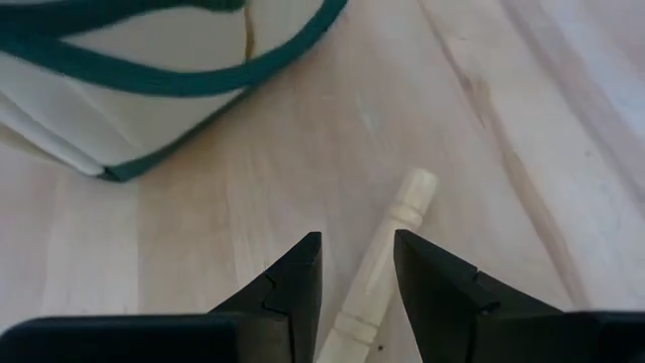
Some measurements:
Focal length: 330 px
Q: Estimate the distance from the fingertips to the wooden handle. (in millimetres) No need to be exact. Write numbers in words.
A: Forty-two millimetres.
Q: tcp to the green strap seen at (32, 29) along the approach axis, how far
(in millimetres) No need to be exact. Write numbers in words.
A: Seven millimetres.
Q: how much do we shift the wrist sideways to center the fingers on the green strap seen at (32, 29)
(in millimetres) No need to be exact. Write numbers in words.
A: Left ninety-five millimetres.
